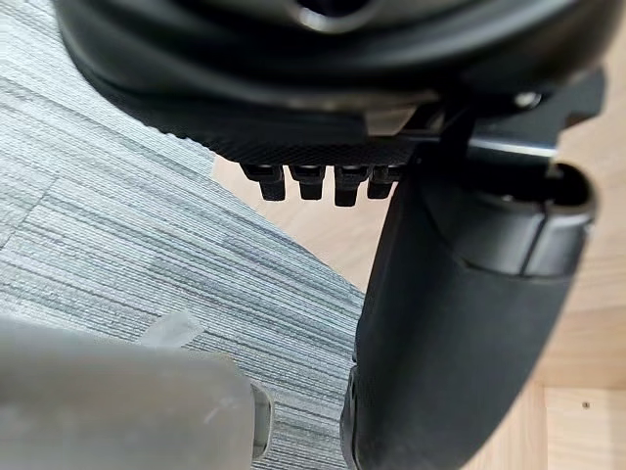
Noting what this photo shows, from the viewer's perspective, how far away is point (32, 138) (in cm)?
38.9

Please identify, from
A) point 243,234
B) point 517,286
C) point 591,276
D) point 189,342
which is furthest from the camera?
point 243,234

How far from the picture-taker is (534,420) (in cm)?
57.2

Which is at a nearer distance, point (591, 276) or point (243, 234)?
point (591, 276)

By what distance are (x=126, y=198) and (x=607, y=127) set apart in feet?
1.724

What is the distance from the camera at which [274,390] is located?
1.460 ft

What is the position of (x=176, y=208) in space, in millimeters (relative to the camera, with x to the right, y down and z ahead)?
(-232, -63, 453)

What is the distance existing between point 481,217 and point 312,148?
0.144ft

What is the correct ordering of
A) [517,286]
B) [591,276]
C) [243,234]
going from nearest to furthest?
[517,286]
[591,276]
[243,234]

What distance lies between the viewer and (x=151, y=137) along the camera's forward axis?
46.5cm

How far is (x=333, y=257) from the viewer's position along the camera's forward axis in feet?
1.521

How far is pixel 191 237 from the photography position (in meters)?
0.451

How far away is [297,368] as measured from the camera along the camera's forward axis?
18.51 inches

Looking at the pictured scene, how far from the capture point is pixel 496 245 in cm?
4.1

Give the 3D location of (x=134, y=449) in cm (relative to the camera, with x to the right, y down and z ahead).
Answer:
(-5.3, 5.6, 8.0)

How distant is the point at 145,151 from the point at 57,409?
476mm

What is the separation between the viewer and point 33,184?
1.233ft

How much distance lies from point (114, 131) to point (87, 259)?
0.201 metres

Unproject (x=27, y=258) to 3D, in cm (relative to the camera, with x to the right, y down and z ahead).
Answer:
(-36.6, 1.2, 35.3)

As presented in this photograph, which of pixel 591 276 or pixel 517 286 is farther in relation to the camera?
pixel 591 276

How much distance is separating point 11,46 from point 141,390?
0.614 m

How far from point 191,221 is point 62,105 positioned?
0.241m

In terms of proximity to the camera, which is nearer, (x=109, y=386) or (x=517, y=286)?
(x=517, y=286)
